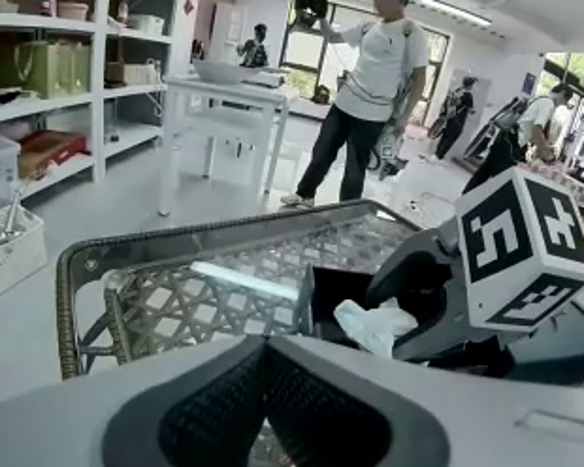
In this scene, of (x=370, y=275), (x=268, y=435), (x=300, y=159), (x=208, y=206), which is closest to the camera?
(x=268, y=435)

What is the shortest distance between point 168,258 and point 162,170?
1.251 metres

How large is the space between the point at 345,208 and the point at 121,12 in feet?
7.069

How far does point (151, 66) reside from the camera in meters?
1.934

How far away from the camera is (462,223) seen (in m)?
0.201

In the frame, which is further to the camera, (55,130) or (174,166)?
(174,166)

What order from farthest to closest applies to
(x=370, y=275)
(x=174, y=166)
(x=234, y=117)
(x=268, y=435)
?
(x=174, y=166) → (x=234, y=117) → (x=370, y=275) → (x=268, y=435)

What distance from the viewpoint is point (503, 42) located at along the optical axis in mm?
4101

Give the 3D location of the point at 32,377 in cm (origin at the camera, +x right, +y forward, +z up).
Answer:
(-78.9, 64.9, -48.6)

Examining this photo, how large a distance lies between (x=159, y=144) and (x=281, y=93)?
1.734 metres

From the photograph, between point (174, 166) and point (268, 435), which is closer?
point (268, 435)

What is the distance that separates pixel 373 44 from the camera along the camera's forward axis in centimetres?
143.1

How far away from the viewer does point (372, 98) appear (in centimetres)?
159.4

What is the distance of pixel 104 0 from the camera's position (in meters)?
1.102

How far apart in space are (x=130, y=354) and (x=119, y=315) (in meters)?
0.051

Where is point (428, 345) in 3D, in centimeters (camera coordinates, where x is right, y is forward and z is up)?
(11.7, 23.1, -9.7)

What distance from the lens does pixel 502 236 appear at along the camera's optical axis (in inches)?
6.41

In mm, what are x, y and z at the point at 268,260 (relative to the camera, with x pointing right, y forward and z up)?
(-34, 415, -40)

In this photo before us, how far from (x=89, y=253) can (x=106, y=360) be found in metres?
0.141

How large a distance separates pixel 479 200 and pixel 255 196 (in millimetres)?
1306

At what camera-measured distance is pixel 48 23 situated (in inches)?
32.93

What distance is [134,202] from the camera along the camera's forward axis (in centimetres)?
159.2

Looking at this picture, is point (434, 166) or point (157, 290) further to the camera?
point (434, 166)
